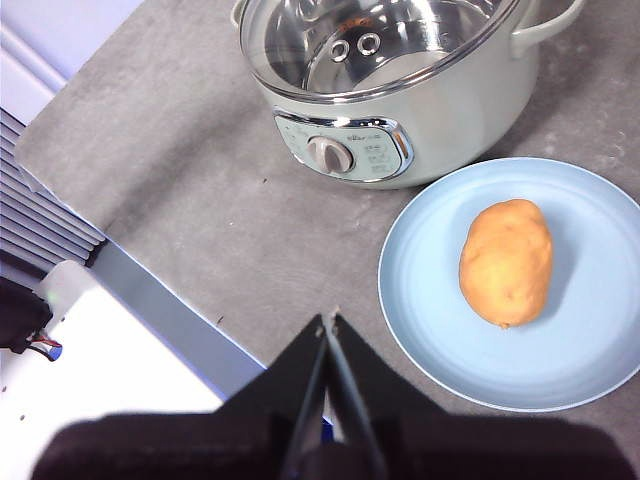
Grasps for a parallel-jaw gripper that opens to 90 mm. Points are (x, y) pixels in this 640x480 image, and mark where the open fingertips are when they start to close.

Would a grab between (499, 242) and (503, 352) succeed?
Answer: No

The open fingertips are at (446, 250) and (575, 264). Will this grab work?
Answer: Yes

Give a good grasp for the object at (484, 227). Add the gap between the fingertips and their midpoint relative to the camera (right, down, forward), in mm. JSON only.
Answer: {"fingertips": [[450, 256], [568, 276]], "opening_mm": 81, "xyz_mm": [131, 20, 332]}

